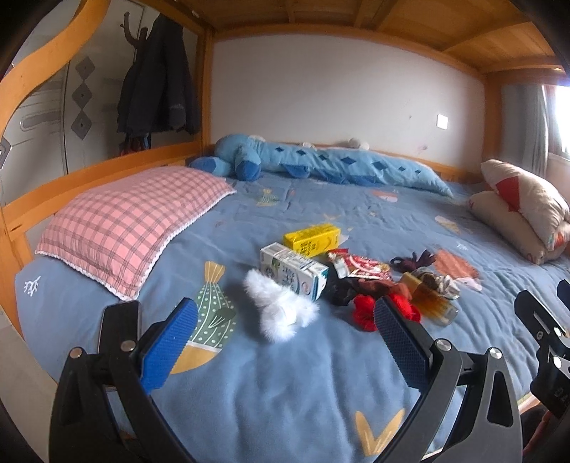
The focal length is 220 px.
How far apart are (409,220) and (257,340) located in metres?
0.656

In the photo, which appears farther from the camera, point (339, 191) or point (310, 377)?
point (339, 191)

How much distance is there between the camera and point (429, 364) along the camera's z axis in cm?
5.7

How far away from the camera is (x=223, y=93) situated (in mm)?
1122

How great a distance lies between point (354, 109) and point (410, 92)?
42.6 centimetres

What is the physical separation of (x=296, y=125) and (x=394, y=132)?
0.613 metres

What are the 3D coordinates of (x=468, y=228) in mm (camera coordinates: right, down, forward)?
(746, -40, 662)

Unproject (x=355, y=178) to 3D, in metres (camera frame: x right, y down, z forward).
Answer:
(0.359, -0.307, 1.071)

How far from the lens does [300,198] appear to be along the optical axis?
84.6cm

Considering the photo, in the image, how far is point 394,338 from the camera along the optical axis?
0.085 m

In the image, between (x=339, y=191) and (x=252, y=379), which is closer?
(x=252, y=379)

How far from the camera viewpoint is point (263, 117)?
117.9 centimetres

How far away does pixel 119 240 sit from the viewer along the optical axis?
31.5 cm

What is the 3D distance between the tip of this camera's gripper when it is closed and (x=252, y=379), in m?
0.152

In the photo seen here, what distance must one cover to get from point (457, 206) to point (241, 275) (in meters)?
1.141

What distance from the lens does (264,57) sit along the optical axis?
0.998 meters

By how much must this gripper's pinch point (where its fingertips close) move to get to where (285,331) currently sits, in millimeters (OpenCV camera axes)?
(0, 80, 123)

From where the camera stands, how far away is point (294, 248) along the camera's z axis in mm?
407

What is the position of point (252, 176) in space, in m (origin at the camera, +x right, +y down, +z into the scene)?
(-0.163, -0.294, 1.018)

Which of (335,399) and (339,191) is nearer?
(335,399)

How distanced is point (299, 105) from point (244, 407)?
1.361m

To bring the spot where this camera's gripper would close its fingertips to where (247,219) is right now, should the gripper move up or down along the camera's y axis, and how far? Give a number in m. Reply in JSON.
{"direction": "up", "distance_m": 0.086}

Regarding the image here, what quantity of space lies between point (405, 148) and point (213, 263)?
133.3 centimetres

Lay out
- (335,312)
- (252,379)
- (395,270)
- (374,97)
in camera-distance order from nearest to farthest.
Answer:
(252,379) → (335,312) → (395,270) → (374,97)

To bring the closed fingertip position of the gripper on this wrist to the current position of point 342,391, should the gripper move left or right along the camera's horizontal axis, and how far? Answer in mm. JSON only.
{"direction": "right", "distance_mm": 63}

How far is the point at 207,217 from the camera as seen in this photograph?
1.981 ft

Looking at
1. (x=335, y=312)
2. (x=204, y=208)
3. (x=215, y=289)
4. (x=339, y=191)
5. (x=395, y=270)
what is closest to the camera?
(x=335, y=312)
